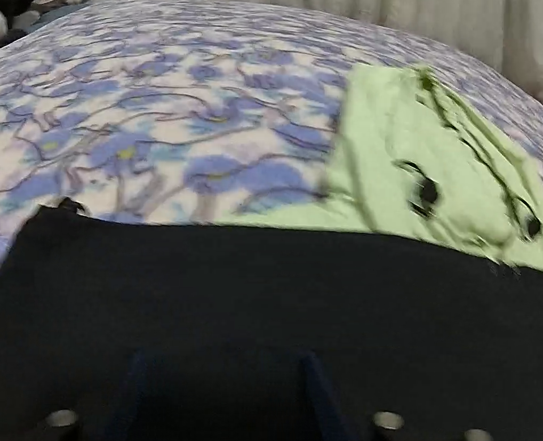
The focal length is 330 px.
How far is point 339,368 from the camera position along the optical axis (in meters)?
0.117

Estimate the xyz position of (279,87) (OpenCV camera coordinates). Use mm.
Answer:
(12, -139, 325)

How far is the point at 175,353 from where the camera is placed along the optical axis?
0.352ft

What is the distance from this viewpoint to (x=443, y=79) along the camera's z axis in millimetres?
491

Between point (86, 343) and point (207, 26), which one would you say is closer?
point (86, 343)

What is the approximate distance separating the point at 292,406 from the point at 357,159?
0.154m

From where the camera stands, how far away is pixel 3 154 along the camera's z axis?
0.212m

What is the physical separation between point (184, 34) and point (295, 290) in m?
0.453

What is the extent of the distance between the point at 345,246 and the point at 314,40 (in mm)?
449

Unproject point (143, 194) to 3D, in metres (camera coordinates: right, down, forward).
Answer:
(-0.080, -0.018, 0.197)

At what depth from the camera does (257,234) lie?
0.156 m

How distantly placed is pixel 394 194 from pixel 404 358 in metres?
0.105

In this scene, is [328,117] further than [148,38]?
No

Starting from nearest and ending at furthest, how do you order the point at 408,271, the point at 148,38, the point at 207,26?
the point at 408,271
the point at 148,38
the point at 207,26

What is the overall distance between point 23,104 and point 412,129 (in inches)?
15.48

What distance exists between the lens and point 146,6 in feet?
2.072

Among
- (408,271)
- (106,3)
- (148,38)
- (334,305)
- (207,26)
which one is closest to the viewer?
(334,305)

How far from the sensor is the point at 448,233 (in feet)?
0.649

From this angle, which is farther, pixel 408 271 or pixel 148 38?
pixel 148 38

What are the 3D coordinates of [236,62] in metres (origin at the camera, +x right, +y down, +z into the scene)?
(-0.035, -0.194, 0.365)

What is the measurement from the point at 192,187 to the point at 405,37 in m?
0.902

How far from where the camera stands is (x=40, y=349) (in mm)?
96

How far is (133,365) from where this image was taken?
97 mm
